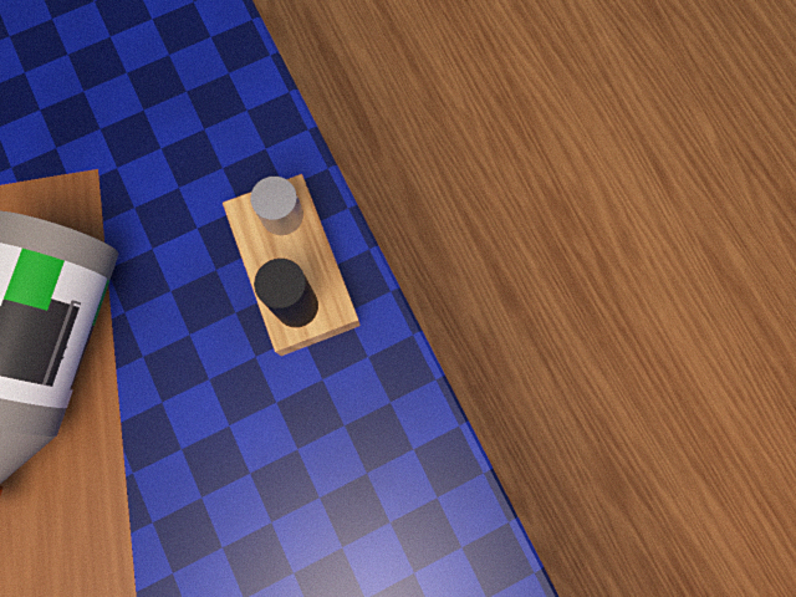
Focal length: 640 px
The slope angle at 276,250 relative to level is 0 deg.
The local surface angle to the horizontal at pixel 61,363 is 74 deg.
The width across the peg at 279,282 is 22 mm.
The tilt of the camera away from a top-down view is 12 deg.
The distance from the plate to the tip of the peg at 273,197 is 25 mm.
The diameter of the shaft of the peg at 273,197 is 22 mm.
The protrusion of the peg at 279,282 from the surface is 50 mm.
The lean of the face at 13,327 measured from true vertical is 65 deg.
